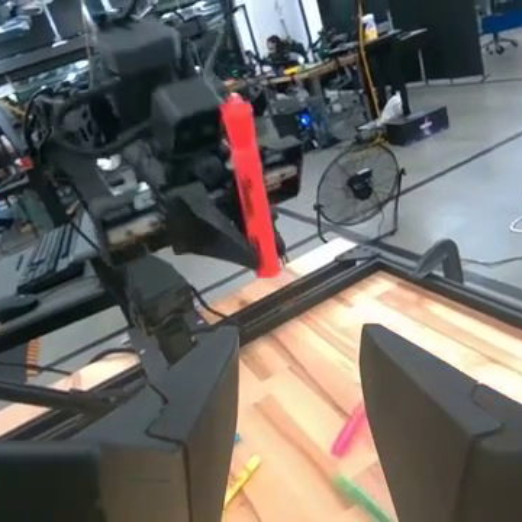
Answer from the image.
[request] How far forward, along the gripper's axis, is the red marker at pixel <235, 109> from the tips of the jaws, in cm? A rough figure will do. Format: JSON
[reply] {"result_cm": 19}
[request] which way in the cam pic up or down so the jaws face the red marker at pixel <235, 109>
Format: JSON
[reply] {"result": "up"}
[request] which way to nudge the arm for the red marker at pixel <235, 109>, left or right
Format: JSON
[reply] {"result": "left"}
